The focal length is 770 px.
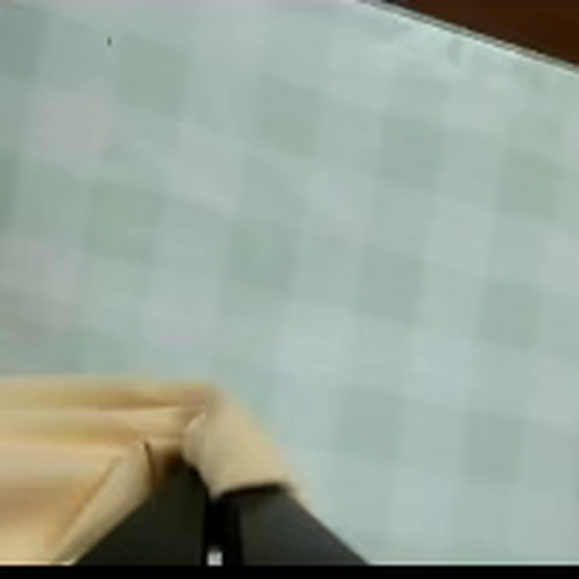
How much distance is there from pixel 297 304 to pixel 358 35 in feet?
0.529

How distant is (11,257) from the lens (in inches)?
15.58

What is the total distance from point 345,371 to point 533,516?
0.148 metres

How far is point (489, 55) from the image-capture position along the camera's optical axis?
48.8 cm

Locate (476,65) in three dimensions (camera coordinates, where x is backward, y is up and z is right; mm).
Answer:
(-485, 134, 111)

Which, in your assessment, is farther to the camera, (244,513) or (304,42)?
(304,42)

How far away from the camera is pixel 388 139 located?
0.466m

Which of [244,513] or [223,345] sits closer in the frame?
[244,513]

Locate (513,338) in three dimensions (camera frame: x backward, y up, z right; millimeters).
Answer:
(-483, -30, 135)

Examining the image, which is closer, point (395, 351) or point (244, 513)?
point (244, 513)

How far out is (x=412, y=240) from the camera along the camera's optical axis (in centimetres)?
46.7

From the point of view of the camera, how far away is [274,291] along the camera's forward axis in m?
0.439

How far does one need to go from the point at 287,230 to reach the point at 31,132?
0.150m

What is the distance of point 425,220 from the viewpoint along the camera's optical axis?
470 millimetres

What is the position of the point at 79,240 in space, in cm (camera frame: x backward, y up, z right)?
(-40.7, 2.6, -11.3)

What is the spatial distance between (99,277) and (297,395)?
0.426 feet

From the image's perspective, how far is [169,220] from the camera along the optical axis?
423 mm

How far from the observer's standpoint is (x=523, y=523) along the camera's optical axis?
47.5cm

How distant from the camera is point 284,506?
0.158 metres

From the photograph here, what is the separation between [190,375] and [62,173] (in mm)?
129

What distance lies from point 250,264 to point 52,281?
0.110 meters
